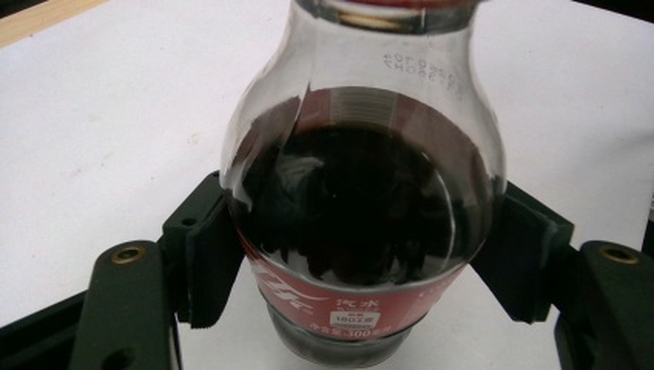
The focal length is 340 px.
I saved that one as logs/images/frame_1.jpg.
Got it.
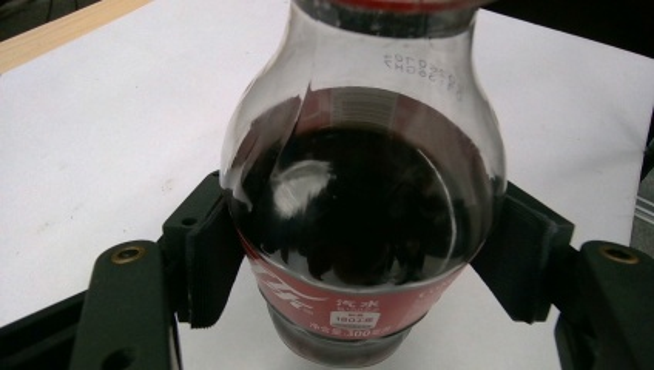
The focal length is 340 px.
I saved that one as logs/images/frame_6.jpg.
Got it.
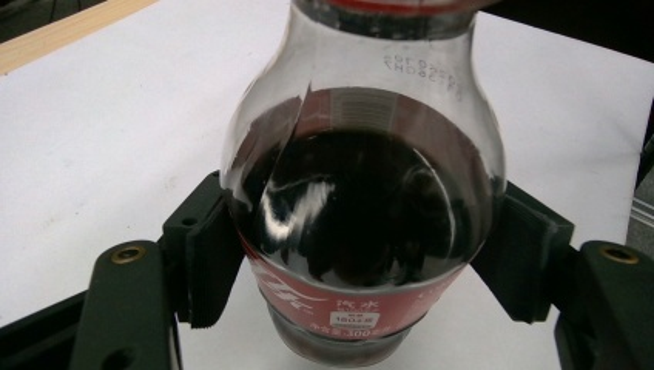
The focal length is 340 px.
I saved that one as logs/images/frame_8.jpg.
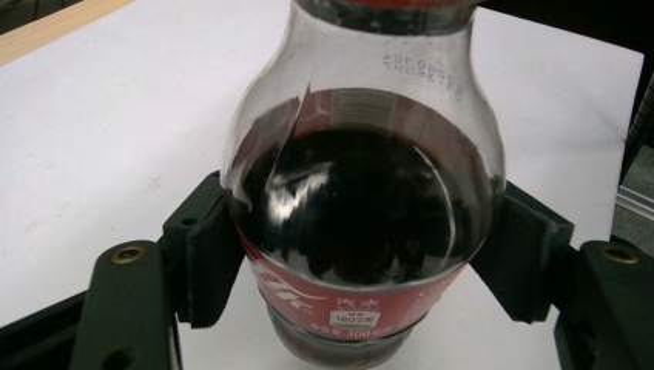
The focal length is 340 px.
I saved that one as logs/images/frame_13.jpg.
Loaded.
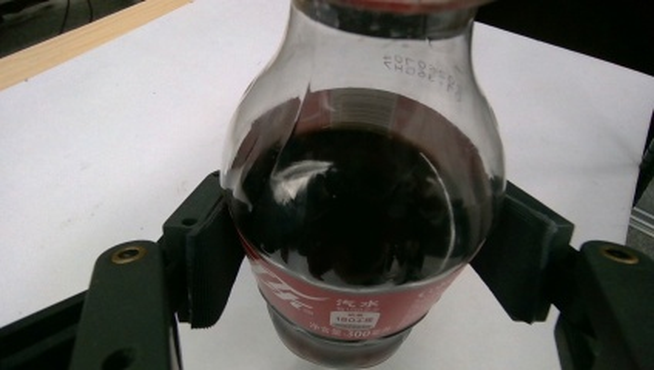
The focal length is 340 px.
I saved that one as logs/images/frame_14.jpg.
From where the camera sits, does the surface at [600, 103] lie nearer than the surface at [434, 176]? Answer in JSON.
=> {"estimate": false}
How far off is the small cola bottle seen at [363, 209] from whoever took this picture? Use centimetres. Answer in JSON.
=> {"estimate_cm": 6.4}
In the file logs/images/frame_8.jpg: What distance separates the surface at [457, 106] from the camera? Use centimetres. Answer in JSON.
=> {"estimate_cm": 6.5}
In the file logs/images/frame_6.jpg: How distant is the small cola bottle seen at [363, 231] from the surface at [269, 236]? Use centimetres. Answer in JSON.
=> {"estimate_cm": 2.0}
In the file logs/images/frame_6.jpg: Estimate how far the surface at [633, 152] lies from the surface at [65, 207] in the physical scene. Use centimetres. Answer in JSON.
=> {"estimate_cm": 41.6}
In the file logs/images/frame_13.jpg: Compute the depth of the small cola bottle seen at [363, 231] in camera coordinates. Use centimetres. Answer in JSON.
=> {"estimate_cm": 6.8}
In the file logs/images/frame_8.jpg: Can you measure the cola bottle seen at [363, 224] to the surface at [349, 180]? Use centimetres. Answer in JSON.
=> {"estimate_cm": 0.9}
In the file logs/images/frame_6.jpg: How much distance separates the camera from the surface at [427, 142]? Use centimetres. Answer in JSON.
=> {"estimate_cm": 6.3}
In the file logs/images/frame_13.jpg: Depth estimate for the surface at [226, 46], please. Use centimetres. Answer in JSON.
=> {"estimate_cm": 32.8}
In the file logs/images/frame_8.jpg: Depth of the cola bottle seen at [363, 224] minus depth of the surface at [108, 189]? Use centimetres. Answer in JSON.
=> {"estimate_cm": -16.0}
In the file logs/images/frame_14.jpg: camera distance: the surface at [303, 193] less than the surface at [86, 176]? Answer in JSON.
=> {"estimate": true}
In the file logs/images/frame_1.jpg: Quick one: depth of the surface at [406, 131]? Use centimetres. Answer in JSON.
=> {"estimate_cm": 6.2}
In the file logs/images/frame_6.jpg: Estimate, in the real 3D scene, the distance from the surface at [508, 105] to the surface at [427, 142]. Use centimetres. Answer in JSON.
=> {"estimate_cm": 27.3}
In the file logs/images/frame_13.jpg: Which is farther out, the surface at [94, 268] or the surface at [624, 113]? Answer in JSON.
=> {"estimate": "surface at [624, 113]"}
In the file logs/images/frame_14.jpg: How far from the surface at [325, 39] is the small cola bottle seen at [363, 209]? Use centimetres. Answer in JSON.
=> {"estimate_cm": 3.1}
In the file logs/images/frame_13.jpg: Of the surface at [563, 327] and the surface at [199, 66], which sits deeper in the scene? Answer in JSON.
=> {"estimate": "surface at [199, 66]"}
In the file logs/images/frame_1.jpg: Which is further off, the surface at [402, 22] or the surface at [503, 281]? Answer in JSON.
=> {"estimate": "surface at [503, 281]"}
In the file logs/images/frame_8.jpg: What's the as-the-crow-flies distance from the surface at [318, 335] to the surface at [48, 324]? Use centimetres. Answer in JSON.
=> {"estimate_cm": 6.2}
